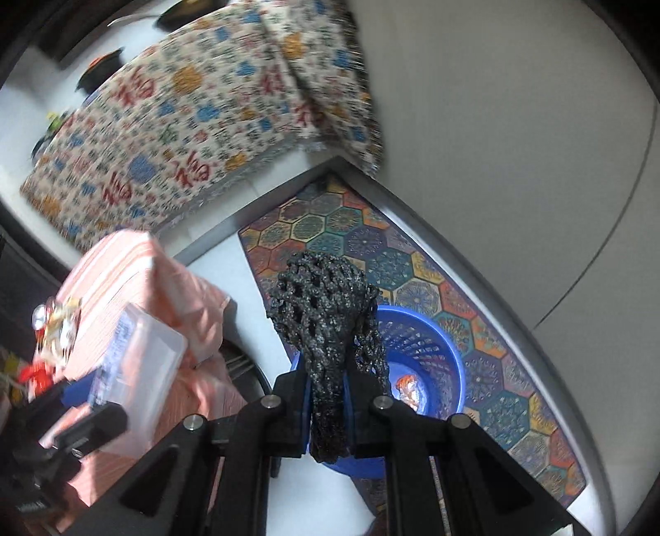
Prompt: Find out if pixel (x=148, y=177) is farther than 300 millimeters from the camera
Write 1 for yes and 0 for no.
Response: 1

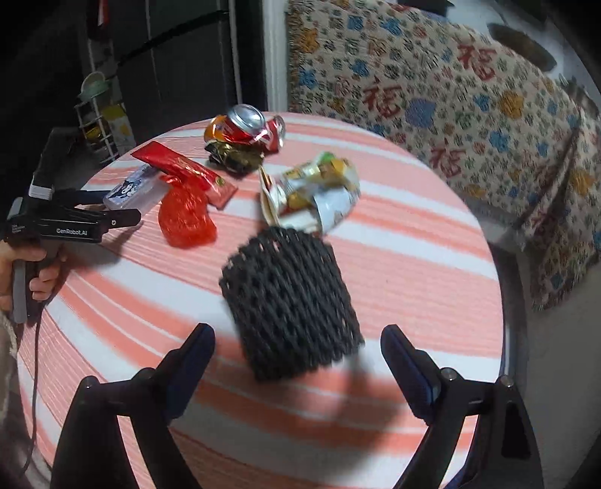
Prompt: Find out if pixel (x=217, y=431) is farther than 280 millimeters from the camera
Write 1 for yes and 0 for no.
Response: 0

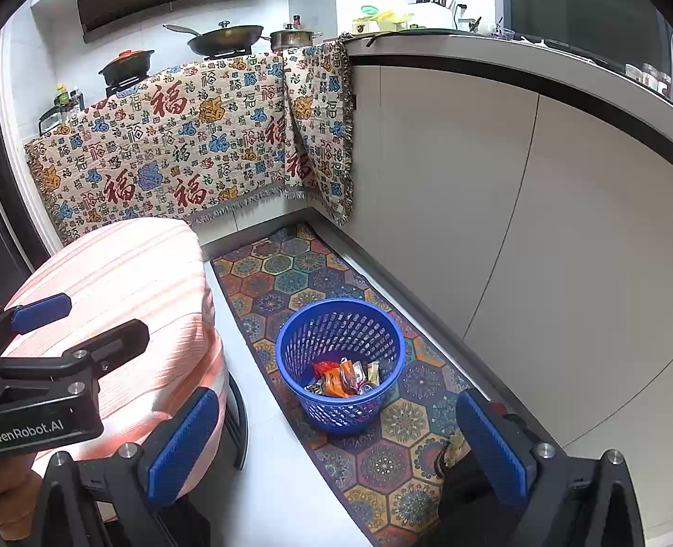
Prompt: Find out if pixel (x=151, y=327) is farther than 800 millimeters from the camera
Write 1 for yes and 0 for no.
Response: 0

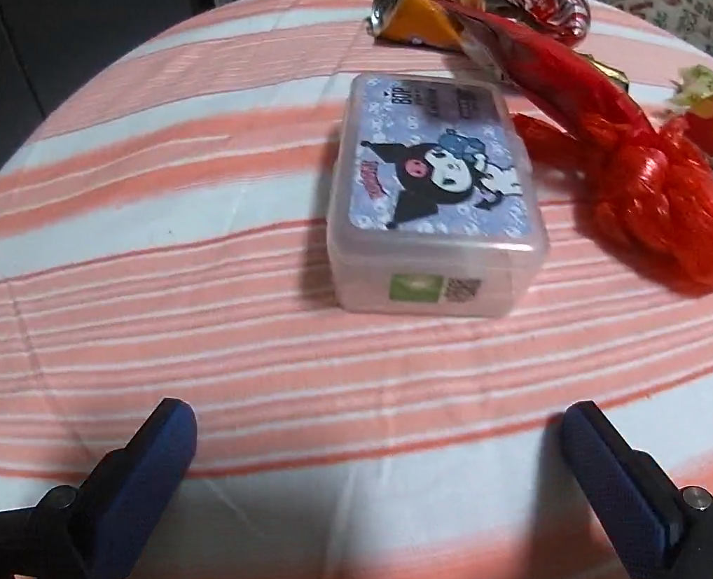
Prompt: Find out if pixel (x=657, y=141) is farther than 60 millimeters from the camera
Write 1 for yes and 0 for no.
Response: 1

